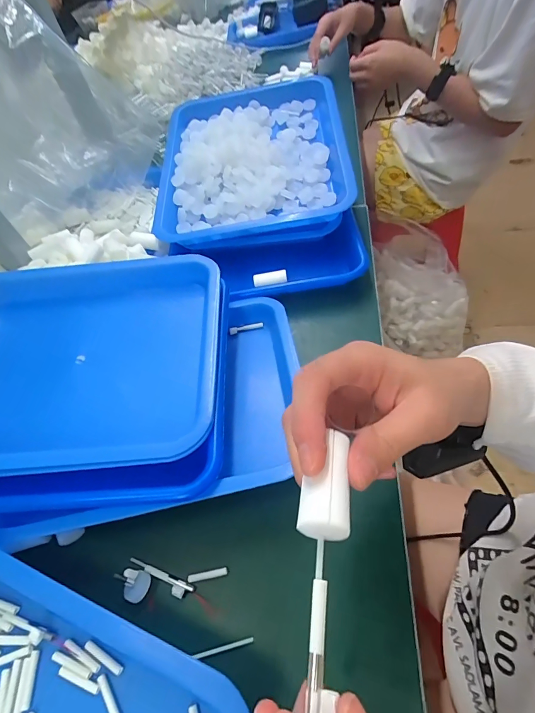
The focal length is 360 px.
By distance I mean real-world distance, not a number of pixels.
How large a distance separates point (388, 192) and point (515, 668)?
0.961m

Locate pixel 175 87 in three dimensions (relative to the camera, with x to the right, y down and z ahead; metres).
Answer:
(-0.208, -0.609, 0.813)

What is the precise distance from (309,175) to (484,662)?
0.568 m

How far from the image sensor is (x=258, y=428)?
12.90 inches

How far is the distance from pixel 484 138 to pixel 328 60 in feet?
1.249

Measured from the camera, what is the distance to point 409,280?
3.291ft

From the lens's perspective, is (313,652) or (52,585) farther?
(52,585)

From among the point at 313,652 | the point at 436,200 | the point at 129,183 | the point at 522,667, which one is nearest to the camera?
the point at 313,652

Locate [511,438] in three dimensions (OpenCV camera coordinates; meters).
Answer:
(0.156, 0.052, 0.229)

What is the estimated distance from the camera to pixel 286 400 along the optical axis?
338mm

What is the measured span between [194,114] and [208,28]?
73.8cm

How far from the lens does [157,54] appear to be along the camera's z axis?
890 mm

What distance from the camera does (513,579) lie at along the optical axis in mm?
337

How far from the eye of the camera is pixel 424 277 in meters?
1.031

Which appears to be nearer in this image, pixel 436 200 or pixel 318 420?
pixel 318 420

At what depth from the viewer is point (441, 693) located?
1.341 feet

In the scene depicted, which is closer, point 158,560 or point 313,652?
point 313,652

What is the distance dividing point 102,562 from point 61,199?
49.8 centimetres

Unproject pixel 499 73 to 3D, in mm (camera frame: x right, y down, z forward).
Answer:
(428, -523, 664)

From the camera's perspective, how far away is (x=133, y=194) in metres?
0.621

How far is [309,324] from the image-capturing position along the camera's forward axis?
0.412 m

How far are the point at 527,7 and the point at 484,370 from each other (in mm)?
802

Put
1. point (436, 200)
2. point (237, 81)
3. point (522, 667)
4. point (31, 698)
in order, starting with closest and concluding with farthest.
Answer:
1. point (31, 698)
2. point (522, 667)
3. point (237, 81)
4. point (436, 200)
